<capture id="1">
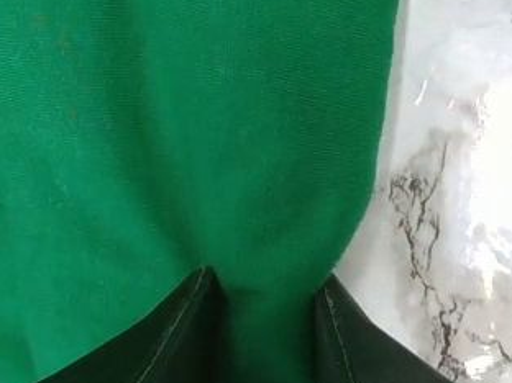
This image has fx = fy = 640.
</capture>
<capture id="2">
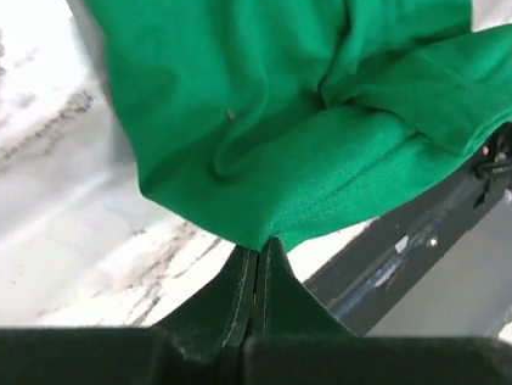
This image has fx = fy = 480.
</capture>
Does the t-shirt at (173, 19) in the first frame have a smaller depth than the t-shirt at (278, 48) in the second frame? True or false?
True

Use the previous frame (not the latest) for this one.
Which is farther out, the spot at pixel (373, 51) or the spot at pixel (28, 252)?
The spot at pixel (28, 252)

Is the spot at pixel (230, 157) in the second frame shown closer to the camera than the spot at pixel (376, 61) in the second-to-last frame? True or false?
False

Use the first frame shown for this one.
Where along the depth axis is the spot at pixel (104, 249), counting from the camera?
About 14.8 centimetres

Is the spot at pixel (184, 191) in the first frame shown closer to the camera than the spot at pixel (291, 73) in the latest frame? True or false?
True

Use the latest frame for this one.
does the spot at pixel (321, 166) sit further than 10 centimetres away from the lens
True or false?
True

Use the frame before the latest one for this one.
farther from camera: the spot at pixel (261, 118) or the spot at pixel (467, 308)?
The spot at pixel (467, 308)

